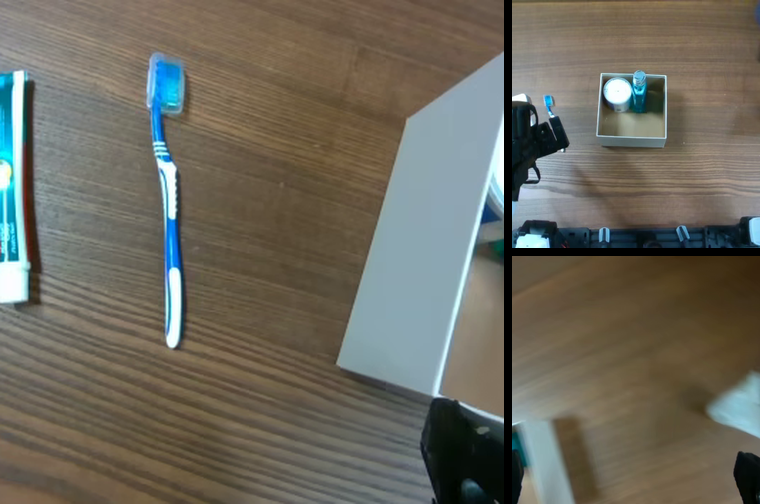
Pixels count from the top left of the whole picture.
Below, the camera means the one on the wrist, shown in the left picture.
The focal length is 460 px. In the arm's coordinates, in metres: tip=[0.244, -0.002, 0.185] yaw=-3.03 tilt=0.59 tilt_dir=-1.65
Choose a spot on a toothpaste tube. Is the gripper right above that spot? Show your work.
Toothpaste tube: at (6, 187)
Spot straight below the gripper: (162, 349)
Offset right in the picture: about -0.095 m
Offset up in the picture: about 0.095 m
Picture right, in the arm's axes = (cos(yaw), sin(yaw)) = (cos(-3.03), sin(-3.03)) = (-0.994, -0.111)
Picture up, in the arm's axes = (-sin(yaw), cos(yaw)) = (0.111, -0.994)
Move = offset right * picture right + offset up * picture up = -0.095 * (-0.994, -0.111) + 0.095 * (0.111, -0.994) = (0.105, -0.084) m
New position = tip + move = (0.244, -0.002) + (0.105, -0.084) = (0.349, -0.086) m
Distance to move = sqrt(0.105^2 + (-0.084)^2) = 0.134 m
Lined up (within 0.02 m)? 0.134 >= 0.02, so no
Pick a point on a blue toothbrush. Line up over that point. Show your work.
Blue toothbrush: at (169, 201)
Spot straight below the gripper: (162, 349)
Offset right in the picture: about 0.001 m
Offset up in the picture: about 0.091 m
Picture right, in the arm's axes = (cos(yaw), sin(yaw)) = (cos(-3.03), sin(-3.03)) = (-0.994, -0.111)
Picture up, in the arm's axes = (-sin(yaw), cos(yaw)) = (0.111, -0.994)
Move = offset right * picture right + offset up * picture up = 0.001 * (-0.994, -0.111) + 0.091 * (0.111, -0.994) = (0.009, -0.091) m
New position = tip + move = (0.244, -0.002) + (0.009, -0.091) = (0.253, -0.093) m
Distance to move = sqrt(0.009^2 + (-0.091)^2) = 0.091 m
Lined up before the move (within 0.02 m)? 0.091 >= 0.02, so no
